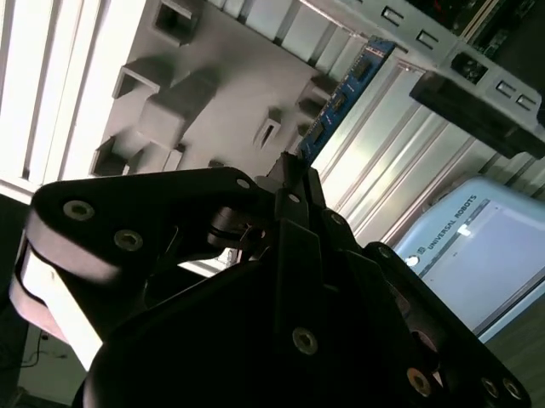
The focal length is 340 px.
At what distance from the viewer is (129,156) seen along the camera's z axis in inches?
15.20

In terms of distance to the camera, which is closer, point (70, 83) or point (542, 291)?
point (70, 83)

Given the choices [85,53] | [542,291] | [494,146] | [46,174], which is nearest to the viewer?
[494,146]

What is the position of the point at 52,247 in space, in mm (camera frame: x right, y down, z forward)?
(-47, 10, 71)

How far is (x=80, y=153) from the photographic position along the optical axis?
0.39 meters

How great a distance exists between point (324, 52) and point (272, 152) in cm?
11.7

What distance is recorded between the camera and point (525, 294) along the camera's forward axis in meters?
0.47

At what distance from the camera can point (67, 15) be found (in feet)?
1.05

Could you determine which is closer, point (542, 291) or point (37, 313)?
point (37, 313)

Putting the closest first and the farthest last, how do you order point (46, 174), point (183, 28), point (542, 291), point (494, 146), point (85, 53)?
point (494, 146)
point (183, 28)
point (85, 53)
point (46, 174)
point (542, 291)

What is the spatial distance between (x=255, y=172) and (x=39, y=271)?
1.061 feet

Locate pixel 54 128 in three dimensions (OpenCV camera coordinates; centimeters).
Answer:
(-24.6, -8.2, 37.9)

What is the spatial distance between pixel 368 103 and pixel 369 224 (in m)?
0.16

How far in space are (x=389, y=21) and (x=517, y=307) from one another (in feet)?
1.63

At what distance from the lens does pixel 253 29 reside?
324mm

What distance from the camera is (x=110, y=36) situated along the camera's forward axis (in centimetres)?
32.8

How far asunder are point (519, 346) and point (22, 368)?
110.64 inches

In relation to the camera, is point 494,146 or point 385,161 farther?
point 385,161

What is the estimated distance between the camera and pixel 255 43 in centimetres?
32.4

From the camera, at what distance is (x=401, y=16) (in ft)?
0.54

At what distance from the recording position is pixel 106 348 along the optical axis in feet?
0.19

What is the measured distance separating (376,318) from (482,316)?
1.692 feet

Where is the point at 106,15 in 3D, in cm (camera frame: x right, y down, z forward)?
(-15.8, -17.8, 31.9)
